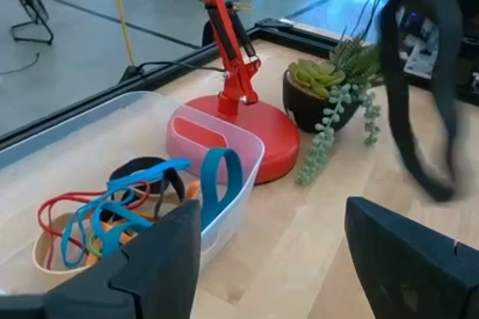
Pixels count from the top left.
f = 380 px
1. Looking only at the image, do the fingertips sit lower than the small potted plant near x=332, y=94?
Yes.
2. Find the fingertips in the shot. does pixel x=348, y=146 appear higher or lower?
Pixel x=348, y=146 is higher in the shot.
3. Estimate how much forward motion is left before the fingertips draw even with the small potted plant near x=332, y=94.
327 mm ahead.
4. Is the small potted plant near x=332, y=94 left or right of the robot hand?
Right, judging by the image.
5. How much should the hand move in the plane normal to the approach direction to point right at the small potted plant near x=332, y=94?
The gripper should go 98 mm right and 37 mm down.
